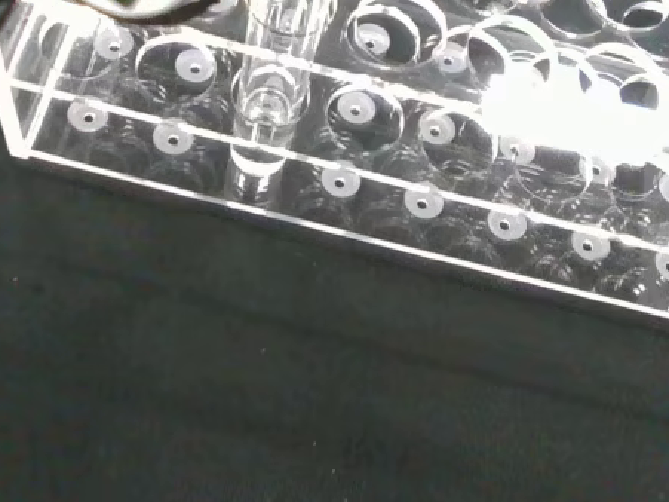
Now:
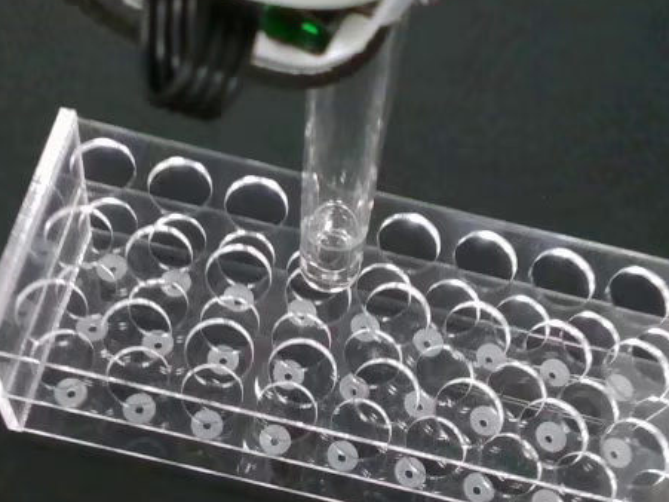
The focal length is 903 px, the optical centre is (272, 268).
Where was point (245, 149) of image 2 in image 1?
out of view
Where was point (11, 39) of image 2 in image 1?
out of view
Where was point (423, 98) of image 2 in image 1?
out of view
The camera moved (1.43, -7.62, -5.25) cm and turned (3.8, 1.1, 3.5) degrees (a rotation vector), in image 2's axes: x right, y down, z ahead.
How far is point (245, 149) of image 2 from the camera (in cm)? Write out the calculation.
In image 1: out of view, so can't triangulate
Estimated depth ≈ 36.9 cm
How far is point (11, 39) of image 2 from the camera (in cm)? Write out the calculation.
In image 1: out of view, so can't triangulate
Estimated depth ≈ 38.2 cm
